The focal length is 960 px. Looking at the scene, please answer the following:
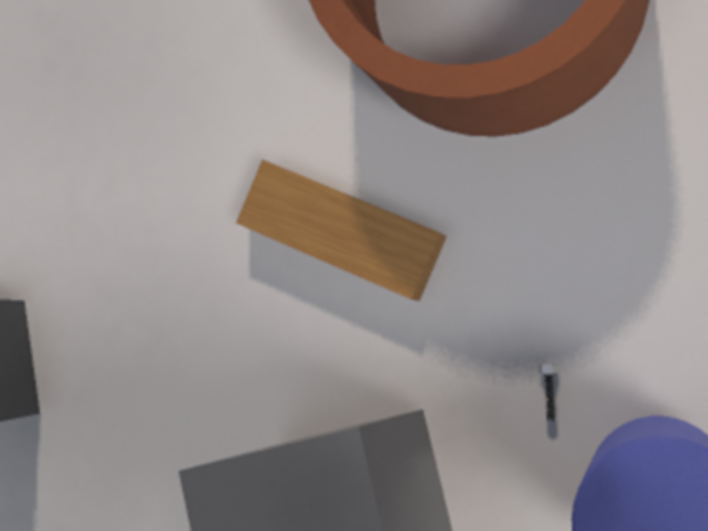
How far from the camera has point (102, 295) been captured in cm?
32.4

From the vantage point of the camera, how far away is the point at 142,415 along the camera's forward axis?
0.316 meters

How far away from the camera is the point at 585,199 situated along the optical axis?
0.918 ft

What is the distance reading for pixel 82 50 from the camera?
333 mm

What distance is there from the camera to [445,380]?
0.288 m

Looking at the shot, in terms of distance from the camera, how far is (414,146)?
29.6cm

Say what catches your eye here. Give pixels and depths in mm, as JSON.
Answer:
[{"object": "bolt", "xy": [548, 390], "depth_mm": 275}, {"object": "cylinder", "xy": [656, 513], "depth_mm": 207}]

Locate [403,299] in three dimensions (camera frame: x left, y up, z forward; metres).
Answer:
(-0.015, -0.010, 0.294)

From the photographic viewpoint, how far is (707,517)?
0.204m

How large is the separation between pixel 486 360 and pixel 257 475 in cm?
8.5

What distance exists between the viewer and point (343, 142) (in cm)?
30.3

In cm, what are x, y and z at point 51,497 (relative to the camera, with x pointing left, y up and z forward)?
(9.9, -7.6, 32.3)
